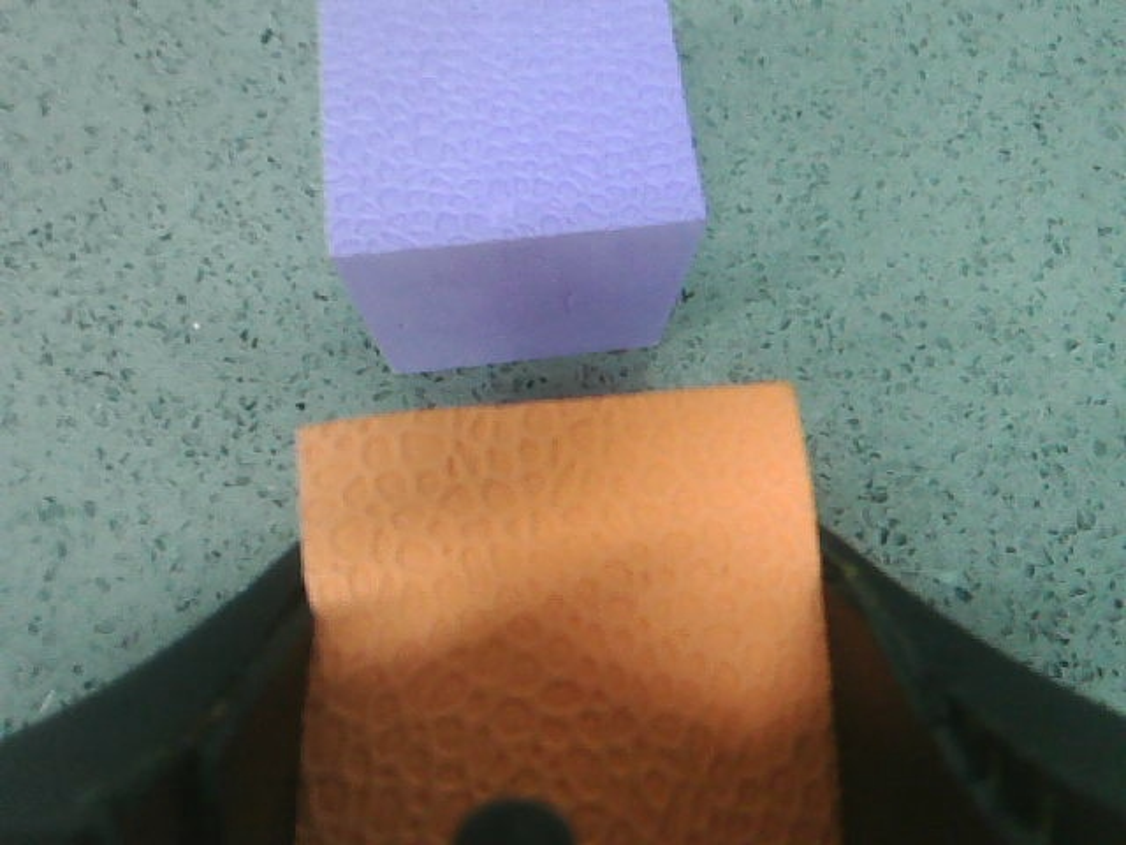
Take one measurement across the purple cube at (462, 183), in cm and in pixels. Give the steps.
Actual size ≈ 6.0 cm
Edges: (324, 187), (698, 177)
Size in pixels = √((698 − 324)² + (187 − 177)²) = 374 px
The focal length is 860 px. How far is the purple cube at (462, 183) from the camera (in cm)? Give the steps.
Distance from the camera = focal length × actual size / size in pixels = 860 × 6.0 / 374 = 13.8 cm
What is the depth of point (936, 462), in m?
0.185
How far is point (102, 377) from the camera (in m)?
0.189
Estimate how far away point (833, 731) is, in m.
0.094
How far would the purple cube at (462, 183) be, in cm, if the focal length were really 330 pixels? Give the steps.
Distance from the camera = focal length × actual size / size in pixels = 330 × 6.0 / 374 = 5.3 cm
